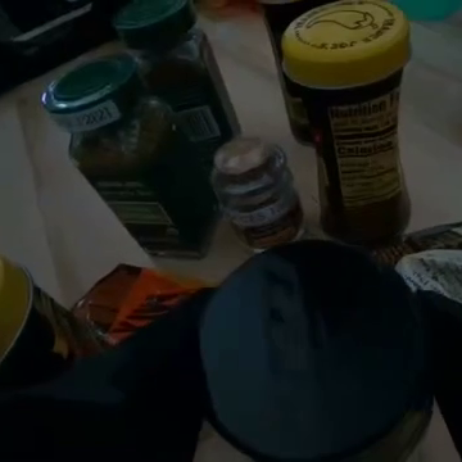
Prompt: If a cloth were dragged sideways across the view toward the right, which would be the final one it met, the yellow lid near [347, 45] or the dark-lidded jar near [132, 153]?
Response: the yellow lid

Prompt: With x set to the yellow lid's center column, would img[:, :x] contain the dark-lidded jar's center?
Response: yes

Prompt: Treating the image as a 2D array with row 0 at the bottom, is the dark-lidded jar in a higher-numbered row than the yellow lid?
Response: no

